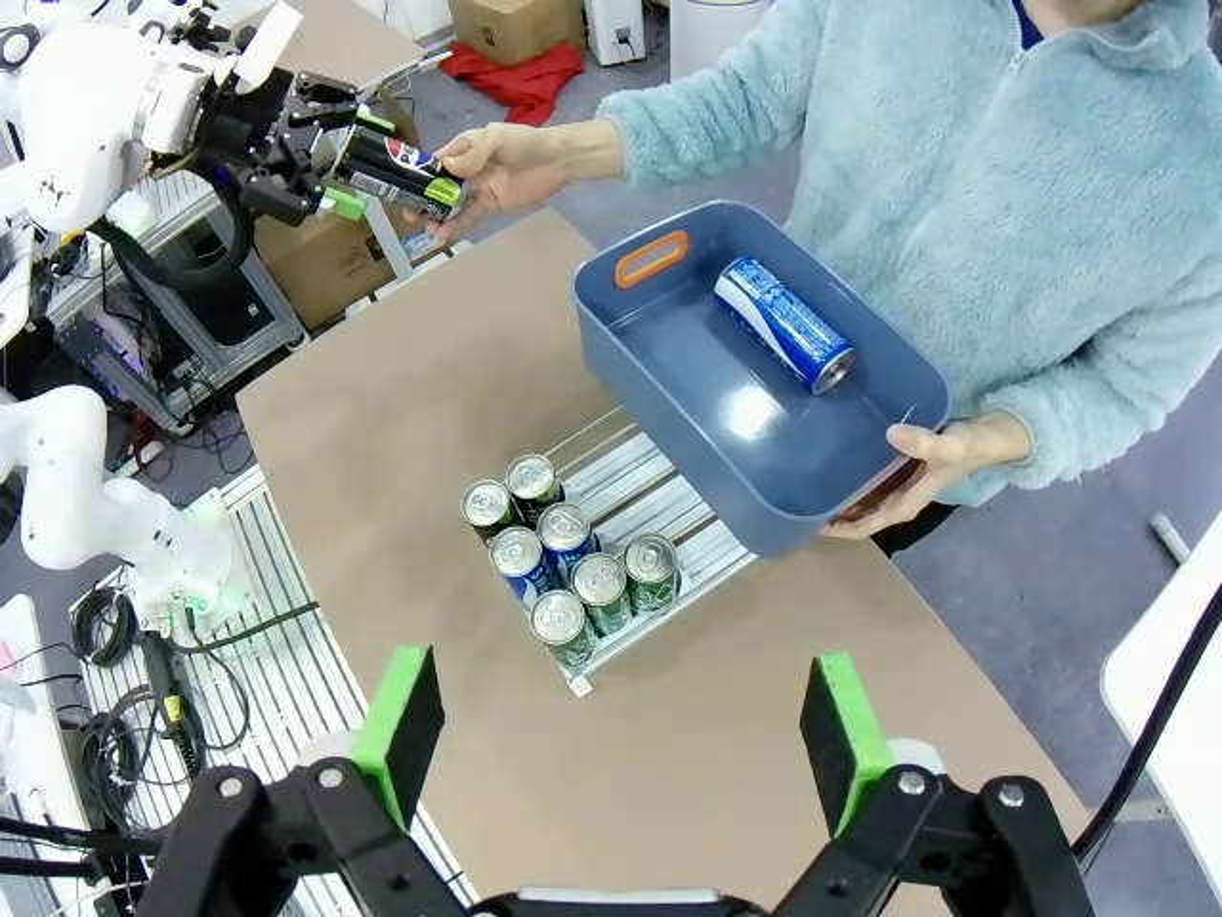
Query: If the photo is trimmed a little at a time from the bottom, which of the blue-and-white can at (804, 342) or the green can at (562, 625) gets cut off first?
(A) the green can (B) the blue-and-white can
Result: (A) the green can
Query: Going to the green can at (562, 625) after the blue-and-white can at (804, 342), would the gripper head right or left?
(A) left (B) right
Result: (A) left
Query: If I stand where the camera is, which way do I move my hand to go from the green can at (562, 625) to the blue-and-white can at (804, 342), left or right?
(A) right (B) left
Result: (A) right
